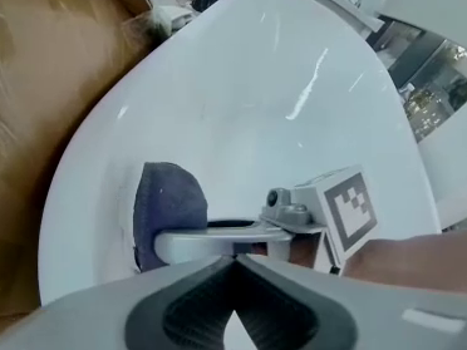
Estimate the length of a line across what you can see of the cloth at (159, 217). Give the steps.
Real size ~ 6.2 cm
Edges: (133, 217), (206, 217)
Apparent size = 206 - 133 = 73 px
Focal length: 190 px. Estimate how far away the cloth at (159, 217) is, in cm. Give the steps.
Distance from the camera = focal length * real size / apparent size = 190 * 6.2 / 73 = 16.1 cm
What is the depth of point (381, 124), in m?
0.546
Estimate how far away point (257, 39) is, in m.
0.713
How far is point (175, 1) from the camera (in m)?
2.000
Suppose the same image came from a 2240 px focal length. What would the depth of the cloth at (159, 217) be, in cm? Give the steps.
Distance from the camera = focal length * real size / apparent size = 2240 * 6.2 / 73 = 190.2 cm
